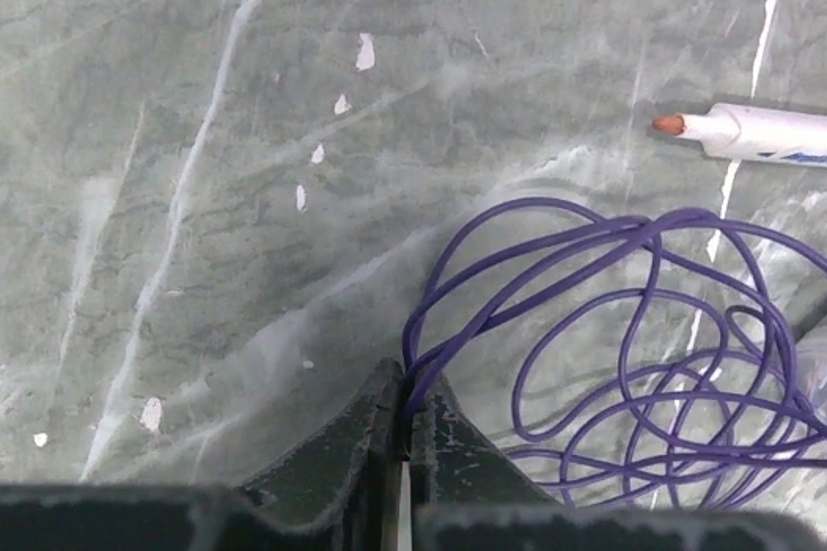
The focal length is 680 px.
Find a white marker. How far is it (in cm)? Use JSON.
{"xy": [752, 133], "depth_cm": 16.0}
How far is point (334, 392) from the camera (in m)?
0.149
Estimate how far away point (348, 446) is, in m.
0.094
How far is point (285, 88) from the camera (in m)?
0.128
